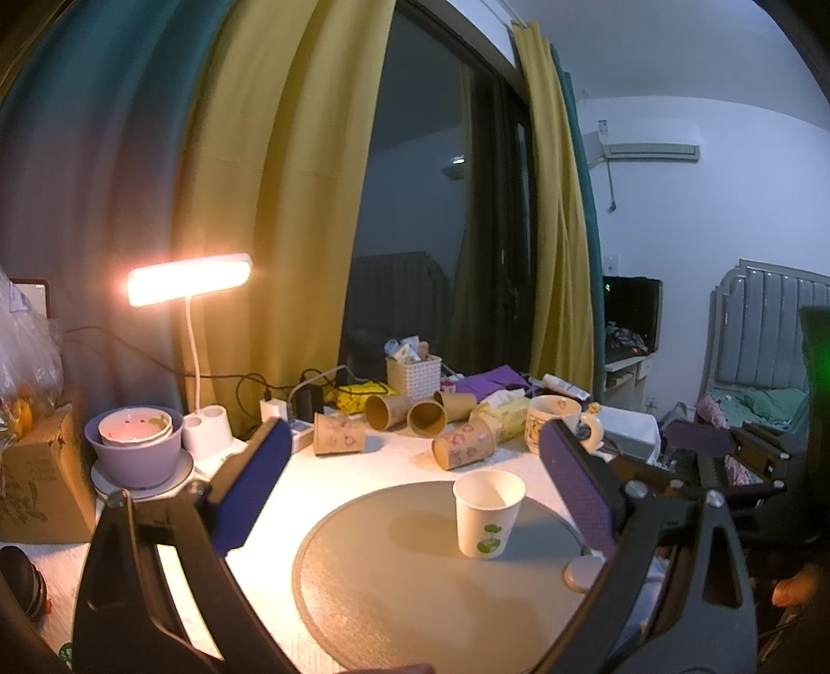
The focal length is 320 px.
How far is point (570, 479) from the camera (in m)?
0.086
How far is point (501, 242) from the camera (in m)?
1.240
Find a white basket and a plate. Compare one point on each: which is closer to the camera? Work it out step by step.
White basket: pixel (416, 380), depth ≈ 68.6 cm
Plate: pixel (185, 471), depth ≈ 33.1 cm
Compare the depths: 33.1 < 68.6
Closer to the camera: plate
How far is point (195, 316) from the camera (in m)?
0.388
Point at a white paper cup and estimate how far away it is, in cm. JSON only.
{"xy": [488, 497], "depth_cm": 31.0}
